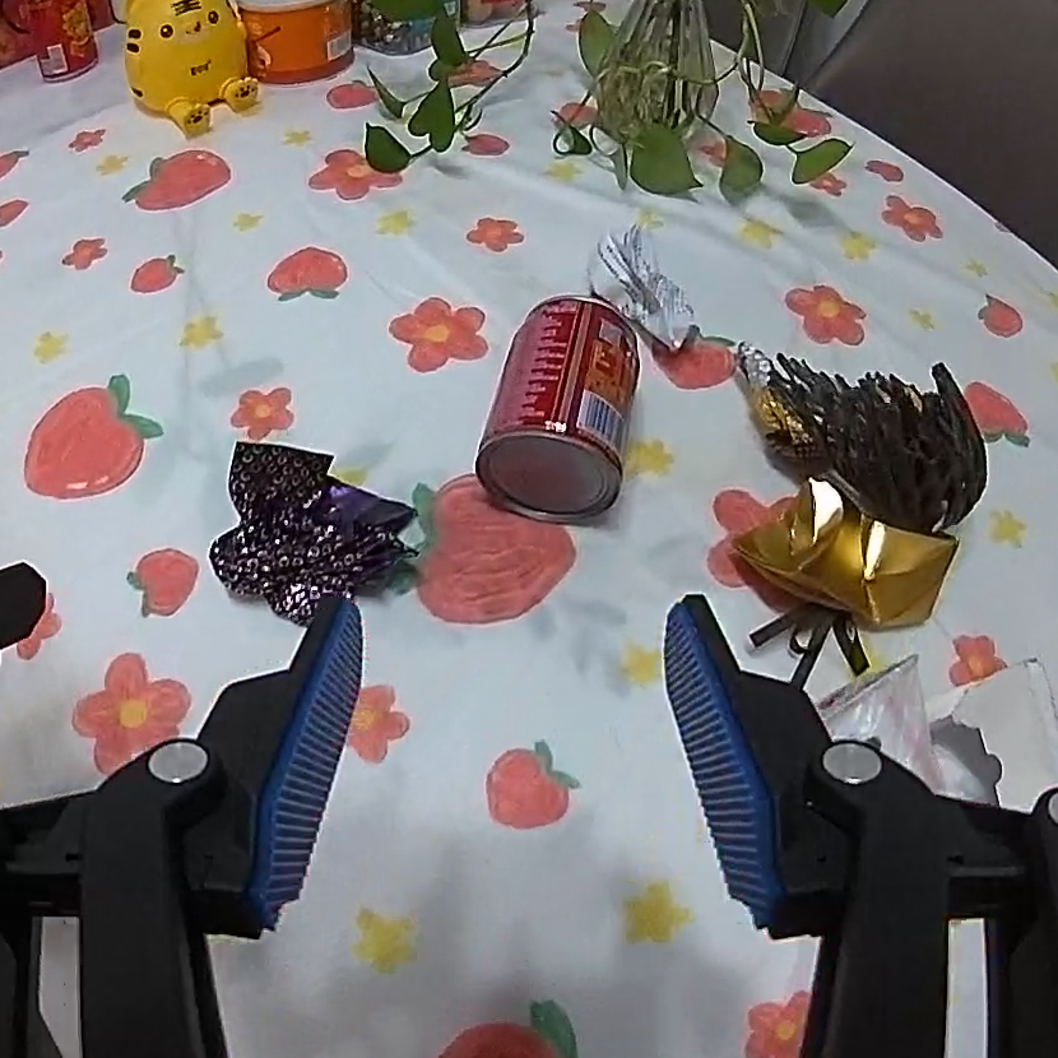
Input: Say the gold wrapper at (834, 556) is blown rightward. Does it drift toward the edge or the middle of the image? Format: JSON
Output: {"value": "the edge"}
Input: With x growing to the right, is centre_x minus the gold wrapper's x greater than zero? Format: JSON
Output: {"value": "no"}
